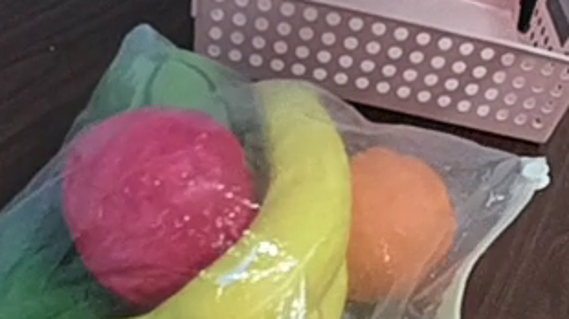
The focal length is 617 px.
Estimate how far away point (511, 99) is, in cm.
39.4
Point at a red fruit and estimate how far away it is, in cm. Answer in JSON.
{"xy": [157, 200], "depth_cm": 19.6}
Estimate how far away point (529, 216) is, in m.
0.362
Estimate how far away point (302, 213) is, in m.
0.202
